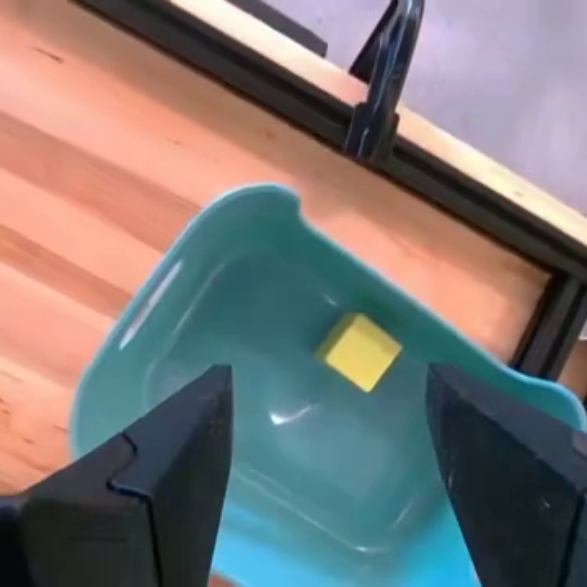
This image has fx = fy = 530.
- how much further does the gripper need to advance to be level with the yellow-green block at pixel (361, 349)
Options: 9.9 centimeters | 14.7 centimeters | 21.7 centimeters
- 14.7 centimeters
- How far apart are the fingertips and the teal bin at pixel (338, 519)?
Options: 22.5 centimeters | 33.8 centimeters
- 22.5 centimeters
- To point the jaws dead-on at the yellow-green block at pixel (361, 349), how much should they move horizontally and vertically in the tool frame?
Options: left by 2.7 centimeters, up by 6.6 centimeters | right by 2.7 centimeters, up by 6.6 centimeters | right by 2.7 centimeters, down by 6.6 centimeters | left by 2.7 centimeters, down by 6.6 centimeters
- right by 2.7 centimeters, down by 6.6 centimeters
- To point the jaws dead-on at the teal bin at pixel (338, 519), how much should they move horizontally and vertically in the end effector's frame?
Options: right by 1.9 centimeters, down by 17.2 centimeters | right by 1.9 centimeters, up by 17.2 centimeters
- right by 1.9 centimeters, down by 17.2 centimeters
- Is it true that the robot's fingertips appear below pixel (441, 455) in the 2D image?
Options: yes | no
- no
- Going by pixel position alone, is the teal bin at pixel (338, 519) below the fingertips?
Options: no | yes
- yes
